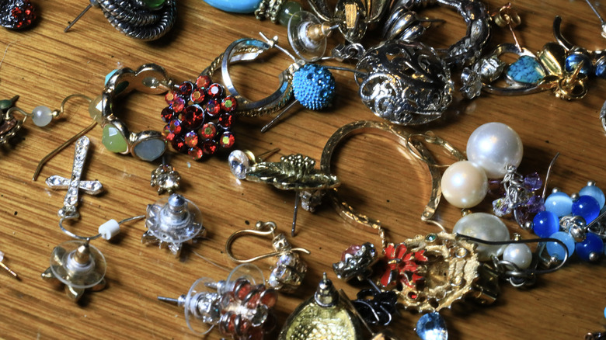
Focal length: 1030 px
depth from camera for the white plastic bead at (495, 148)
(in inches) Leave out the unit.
7.8
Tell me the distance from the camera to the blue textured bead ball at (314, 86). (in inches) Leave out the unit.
8.1
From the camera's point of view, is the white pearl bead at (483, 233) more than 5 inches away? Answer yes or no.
yes
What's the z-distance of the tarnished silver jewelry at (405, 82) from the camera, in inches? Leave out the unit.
8.0
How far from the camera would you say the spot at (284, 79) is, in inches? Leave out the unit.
8.3
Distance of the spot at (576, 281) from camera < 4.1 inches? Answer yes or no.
no
